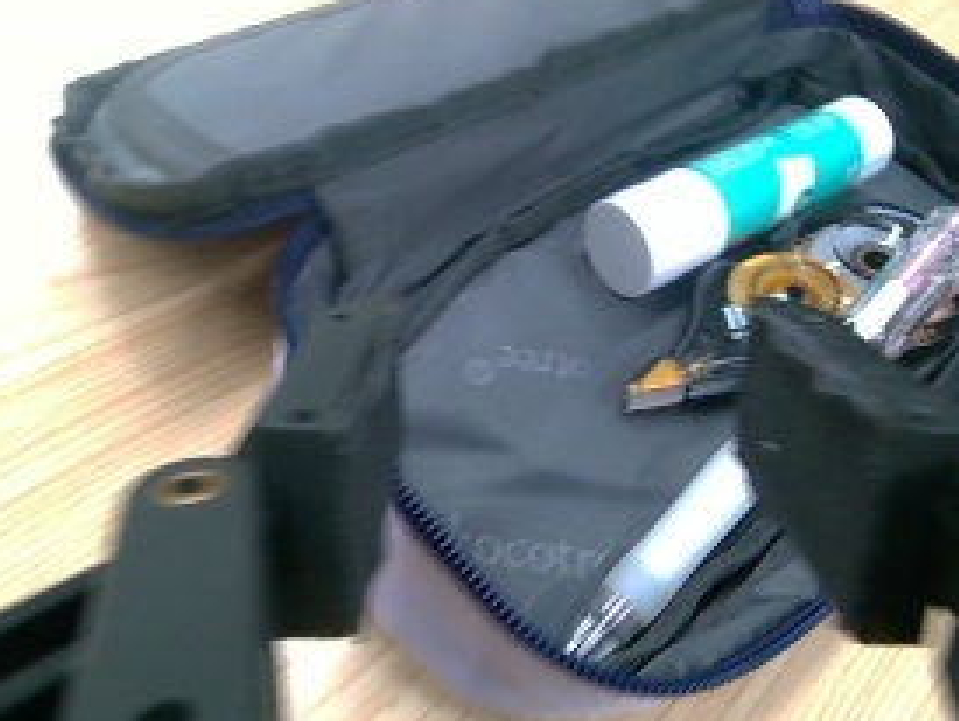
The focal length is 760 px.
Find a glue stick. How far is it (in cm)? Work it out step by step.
Pixel: (736, 190)
Edge pixels: (718, 149), (761, 234)
Size in the image = √((761 - 718)² + (234 - 149)²) = 95 px
True size ≈ 2.4 cm
Depth = focal length × true size / size in the image = 760 × 2.4 / 95 = 19.2 cm
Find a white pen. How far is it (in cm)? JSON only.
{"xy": [666, 554], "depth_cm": 14.0}
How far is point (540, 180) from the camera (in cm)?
20.0
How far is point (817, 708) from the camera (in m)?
0.154
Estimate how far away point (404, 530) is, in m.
0.119
